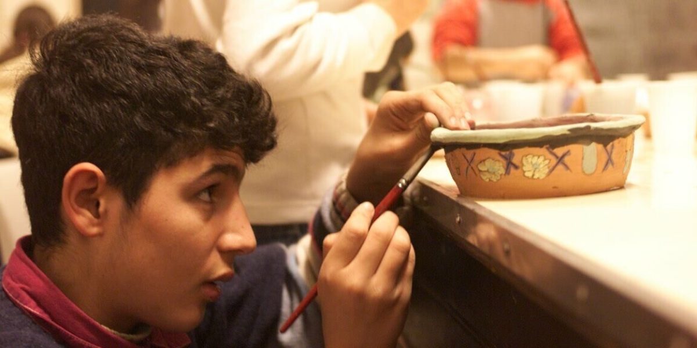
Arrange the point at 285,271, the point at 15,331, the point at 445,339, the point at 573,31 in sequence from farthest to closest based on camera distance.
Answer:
the point at 573,31 → the point at 285,271 → the point at 445,339 → the point at 15,331

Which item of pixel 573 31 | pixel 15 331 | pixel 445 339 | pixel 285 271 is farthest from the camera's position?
pixel 573 31

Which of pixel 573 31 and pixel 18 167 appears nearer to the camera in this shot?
pixel 18 167

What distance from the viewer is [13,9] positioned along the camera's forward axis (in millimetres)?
2154

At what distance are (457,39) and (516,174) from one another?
90.2 inches

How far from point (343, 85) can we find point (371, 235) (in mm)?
485

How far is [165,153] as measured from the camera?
2.43 ft

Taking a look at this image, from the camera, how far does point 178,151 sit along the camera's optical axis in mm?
744

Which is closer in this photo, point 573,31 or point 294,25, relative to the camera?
point 294,25

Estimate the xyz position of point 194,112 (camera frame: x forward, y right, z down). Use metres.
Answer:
(0.76, -0.19, -0.07)

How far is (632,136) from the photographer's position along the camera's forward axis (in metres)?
0.63

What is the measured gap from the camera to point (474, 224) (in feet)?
1.84

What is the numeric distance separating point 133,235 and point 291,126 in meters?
0.39

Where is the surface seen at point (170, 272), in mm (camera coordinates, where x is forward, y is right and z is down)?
(749, -215, 119)

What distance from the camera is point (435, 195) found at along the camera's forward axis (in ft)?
2.29

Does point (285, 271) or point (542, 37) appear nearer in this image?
point (285, 271)

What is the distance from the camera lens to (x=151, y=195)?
73 centimetres

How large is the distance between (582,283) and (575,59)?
79.4 inches

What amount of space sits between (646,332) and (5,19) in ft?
7.65

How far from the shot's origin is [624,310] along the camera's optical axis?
0.33m

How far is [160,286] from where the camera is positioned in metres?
0.75

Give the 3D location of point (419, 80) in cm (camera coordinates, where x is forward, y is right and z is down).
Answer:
(312, 36, -47)

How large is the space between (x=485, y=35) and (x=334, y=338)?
2.43m
